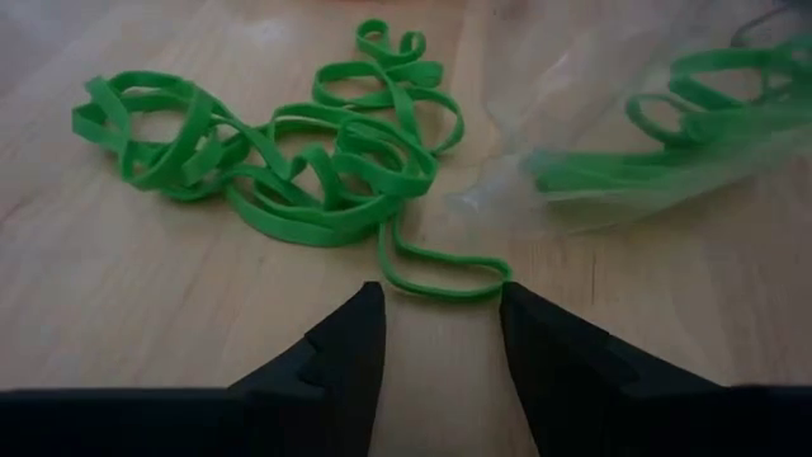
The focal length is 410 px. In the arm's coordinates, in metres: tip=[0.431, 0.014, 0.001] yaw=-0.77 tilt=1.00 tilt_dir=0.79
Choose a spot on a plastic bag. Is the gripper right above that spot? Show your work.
Plastic bag: at (643, 113)
Where the gripper would land: (446, 303)
Error right in the picture ≈ 0.076 m
Error up in the picture ≈ 0.074 m
Picture right, in the arm's axes = (cos(yaw), sin(yaw)) = (cos(-0.77), sin(-0.77)) = (0.718, -0.696)
Picture up, in the arm's axes = (-sin(yaw), cos(yaw)) = (0.696, 0.718)
Move = error right × picture right + error up × picture up = 0.076 × (0.718, -0.696) + 0.074 × (0.696, 0.718) = (0.106, 0.000) m
Target = tip + move = (0.431, 0.014) + (0.106, 0.000) = (0.537, 0.014) m
Distance to move = √(0.106² + 0.000²) = 0.106 m
Lined up (within 0.02 m)? 0.106 ≥ 0.02, so no
